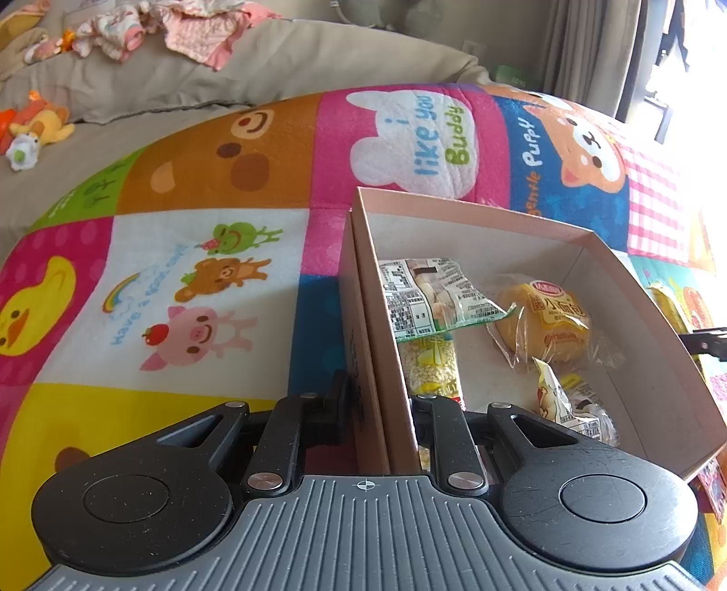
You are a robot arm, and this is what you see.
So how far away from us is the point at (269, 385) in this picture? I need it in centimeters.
16.1 cm
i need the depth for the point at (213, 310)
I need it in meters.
0.197 m
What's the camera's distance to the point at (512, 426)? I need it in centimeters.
7.7 cm
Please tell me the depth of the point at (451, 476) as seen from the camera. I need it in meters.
0.060 m
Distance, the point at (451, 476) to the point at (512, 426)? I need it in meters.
0.026 m
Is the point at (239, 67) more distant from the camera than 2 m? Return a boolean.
False
